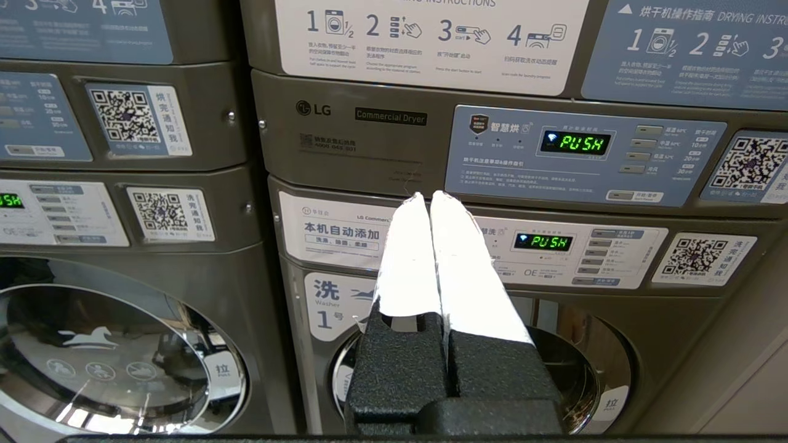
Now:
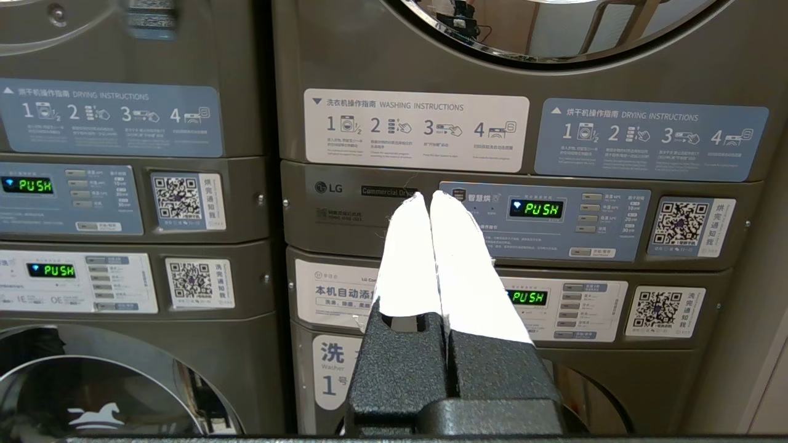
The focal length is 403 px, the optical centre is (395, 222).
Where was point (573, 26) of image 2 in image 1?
out of view
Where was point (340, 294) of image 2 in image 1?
[333, 232]
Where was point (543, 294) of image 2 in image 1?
[567, 239]
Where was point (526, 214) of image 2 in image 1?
[561, 149]
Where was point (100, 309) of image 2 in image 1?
[62, 242]
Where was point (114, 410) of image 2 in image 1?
[106, 333]
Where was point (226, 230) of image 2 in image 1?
[193, 156]
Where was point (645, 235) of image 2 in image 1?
[704, 177]
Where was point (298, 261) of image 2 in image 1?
[282, 193]
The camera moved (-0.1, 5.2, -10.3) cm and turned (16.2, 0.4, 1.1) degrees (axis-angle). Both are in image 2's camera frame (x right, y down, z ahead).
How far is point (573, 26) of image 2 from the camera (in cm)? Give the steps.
Same point in image 1: out of view, so can't triangulate
Depth by eye: about 45.9 cm
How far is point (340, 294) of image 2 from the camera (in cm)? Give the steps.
Same point in image 1: (333, 232)
Lens distortion: small
Without the rotation = (333, 232) rotated by (-16.2, -0.4, -1.1) degrees = (328, 351)
Parallax in y = 351 - 294 = 57 px
Pixels from centre = 351 - 222 = 129 px
Depth = (focal length * move down - pixels from centre * move ahead) / parallax = (403 * 5.2 - 129 * (-10.3)) / 57 = (2095.6 - (-1328.7)) / 57 = 3424.3 / 57 = 60.1 cm
